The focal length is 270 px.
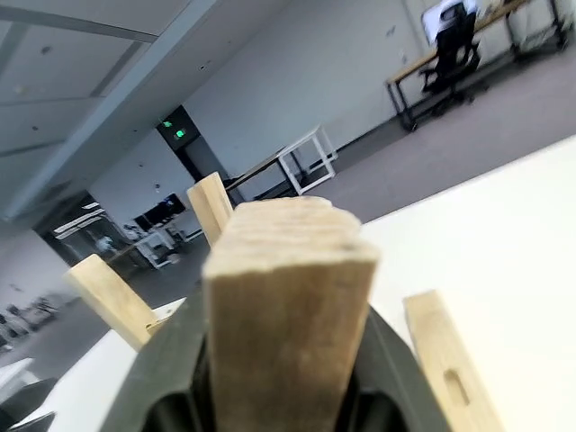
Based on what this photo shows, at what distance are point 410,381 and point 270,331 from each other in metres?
0.032

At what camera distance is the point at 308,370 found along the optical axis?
57 millimetres

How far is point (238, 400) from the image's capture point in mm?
60

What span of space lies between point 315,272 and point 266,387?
29 mm

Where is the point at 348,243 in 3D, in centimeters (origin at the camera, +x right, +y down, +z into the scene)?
(1.3, 0.1, 5.6)

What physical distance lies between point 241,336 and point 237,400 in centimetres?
1.8

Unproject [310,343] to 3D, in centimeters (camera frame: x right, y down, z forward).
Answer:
(0.5, 2.1, 5.4)

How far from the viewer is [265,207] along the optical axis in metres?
0.083

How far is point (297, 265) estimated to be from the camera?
4.8 centimetres

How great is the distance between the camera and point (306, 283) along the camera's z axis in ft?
0.160

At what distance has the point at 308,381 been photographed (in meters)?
0.058

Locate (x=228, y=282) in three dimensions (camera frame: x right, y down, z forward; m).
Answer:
(-0.010, 0.008, 0.049)

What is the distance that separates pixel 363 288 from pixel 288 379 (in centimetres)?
2.6

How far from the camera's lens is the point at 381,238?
1.355 feet

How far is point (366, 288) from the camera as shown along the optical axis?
2.05 inches

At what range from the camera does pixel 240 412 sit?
6.1 centimetres
